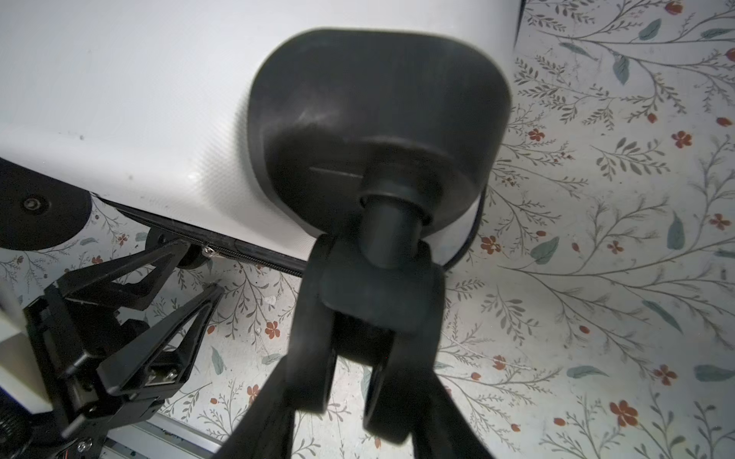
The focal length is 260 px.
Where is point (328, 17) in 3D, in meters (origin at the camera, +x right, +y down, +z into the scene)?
(-0.007, -0.053, 0.071)

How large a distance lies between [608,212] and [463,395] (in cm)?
21.9

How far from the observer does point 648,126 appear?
0.263 m

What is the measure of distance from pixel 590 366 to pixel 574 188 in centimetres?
15.7

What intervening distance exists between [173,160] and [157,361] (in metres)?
0.176

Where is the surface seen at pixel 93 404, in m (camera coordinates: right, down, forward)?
(-0.163, 0.107, 0.161)

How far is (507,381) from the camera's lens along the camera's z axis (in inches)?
9.36

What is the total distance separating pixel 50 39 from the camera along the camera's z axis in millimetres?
113

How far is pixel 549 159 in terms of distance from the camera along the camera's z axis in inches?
10.79

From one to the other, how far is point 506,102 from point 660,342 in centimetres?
30.6

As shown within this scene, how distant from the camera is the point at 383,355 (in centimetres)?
7.0

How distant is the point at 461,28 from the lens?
0.201 ft

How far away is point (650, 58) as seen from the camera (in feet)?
0.908

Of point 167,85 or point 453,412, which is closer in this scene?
point 453,412

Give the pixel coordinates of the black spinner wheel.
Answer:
(369, 301)

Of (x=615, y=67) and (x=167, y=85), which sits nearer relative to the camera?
(x=167, y=85)

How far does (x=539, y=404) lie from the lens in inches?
9.03

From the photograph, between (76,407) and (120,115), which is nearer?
(120,115)
